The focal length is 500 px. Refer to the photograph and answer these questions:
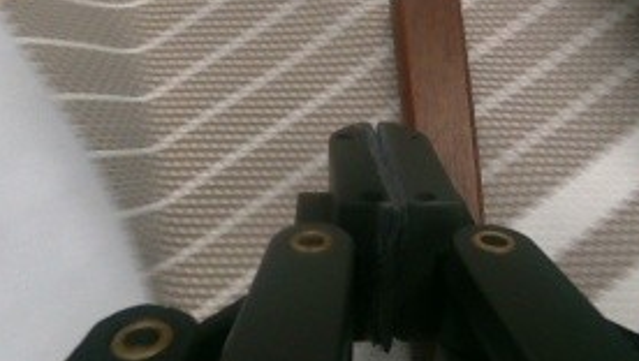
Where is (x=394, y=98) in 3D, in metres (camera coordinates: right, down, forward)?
(0.018, -0.019, 0.119)

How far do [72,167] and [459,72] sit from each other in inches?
3.58

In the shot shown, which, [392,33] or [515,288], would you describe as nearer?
[515,288]

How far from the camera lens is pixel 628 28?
121mm

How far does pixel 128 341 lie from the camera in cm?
6.4

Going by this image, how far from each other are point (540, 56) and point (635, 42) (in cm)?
2.4

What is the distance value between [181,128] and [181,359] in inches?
2.83

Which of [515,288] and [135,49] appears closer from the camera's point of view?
[515,288]

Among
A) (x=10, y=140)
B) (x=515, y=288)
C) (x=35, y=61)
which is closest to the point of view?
(x=515, y=288)

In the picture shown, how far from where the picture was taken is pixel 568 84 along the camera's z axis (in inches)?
4.60

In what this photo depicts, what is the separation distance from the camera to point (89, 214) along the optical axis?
117 mm

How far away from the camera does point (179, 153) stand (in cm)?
11.9

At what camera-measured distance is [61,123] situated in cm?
12.5

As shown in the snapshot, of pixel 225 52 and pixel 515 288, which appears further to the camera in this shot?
pixel 225 52

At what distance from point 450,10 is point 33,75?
10.3 centimetres

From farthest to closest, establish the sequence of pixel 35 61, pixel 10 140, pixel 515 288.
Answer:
pixel 10 140 → pixel 35 61 → pixel 515 288

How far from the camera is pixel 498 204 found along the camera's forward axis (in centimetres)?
10.9

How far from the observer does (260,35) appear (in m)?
0.13

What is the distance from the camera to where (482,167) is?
111 mm

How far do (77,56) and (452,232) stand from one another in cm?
8.8

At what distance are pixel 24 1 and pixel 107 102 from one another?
0.086 feet

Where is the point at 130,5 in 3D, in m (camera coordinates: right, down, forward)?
(-0.048, -0.045, 0.134)

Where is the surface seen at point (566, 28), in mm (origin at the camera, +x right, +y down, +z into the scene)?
(60, -37, 122)
